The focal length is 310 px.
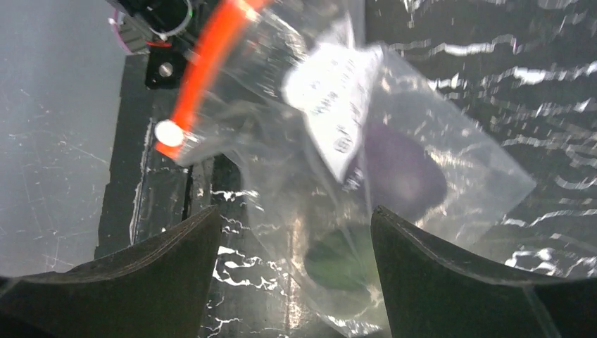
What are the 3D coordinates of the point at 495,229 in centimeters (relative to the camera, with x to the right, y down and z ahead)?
(18.7, 5.4, 28.7)

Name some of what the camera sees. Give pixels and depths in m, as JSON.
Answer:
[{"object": "dark green avocado", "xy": [338, 264], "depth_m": 0.308}, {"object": "purple eggplant", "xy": [405, 172], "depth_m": 0.306}]

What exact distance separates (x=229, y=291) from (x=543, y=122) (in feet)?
1.201

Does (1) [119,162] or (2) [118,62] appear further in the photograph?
(2) [118,62]

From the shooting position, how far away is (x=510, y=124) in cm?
30.1

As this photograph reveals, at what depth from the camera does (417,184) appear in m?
0.305

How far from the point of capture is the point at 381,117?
0.323 m

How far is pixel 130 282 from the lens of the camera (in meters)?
0.070

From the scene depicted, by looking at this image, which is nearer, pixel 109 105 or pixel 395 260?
pixel 395 260

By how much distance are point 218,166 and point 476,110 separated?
0.957 feet

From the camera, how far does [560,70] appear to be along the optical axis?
30.0cm

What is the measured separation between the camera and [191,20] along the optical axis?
0.412m

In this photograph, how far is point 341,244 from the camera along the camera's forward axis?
12.16 inches

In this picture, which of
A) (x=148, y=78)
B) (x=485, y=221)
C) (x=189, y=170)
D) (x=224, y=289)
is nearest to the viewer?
(x=485, y=221)

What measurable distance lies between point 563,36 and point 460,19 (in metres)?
0.099

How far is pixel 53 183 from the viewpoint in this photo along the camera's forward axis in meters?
0.427

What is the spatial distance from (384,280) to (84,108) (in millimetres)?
490

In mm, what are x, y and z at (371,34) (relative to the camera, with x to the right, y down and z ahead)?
(85, -160, 355)
